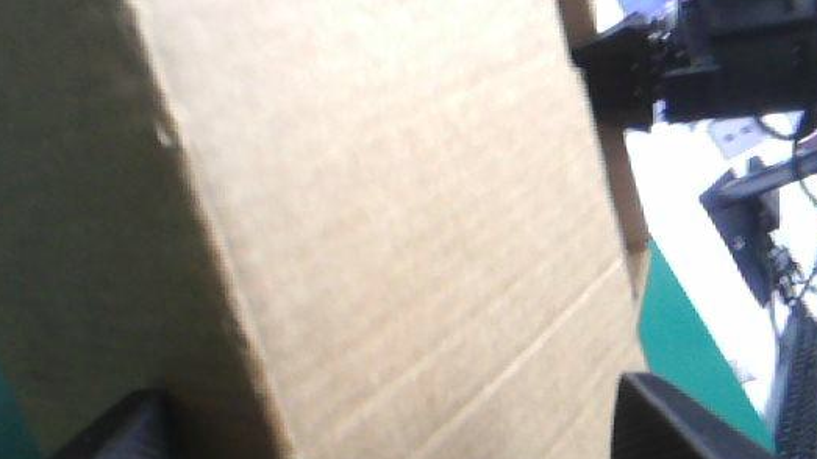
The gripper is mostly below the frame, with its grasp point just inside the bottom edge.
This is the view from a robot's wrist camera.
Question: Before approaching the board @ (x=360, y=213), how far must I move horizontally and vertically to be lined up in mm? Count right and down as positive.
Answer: [-6, -29]

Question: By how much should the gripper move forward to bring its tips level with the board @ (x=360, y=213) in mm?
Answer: 22

